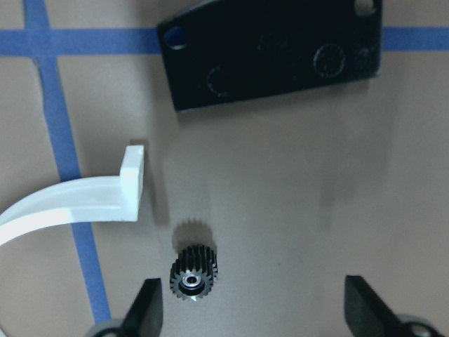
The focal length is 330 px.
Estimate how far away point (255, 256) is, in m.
0.185
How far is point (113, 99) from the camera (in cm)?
14.2
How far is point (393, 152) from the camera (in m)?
0.166
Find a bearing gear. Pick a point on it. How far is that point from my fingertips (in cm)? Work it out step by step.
Where the fingertips would meet: pixel (251, 286), depth ≈ 16.0 cm
Bearing gear: pixel (193, 272), depth ≈ 16.6 cm
Ahead = object depth - fingertip depth = 16.6 - 16.0 = 0.6 cm
Right of the fingertips ≈ -2.9 cm
Down from the fingertips ≈ -0.5 cm
Distance = √(ahead² + right² + down²) = √(0.6² + (-2.9)² + (-0.5)²) = 3.0 cm
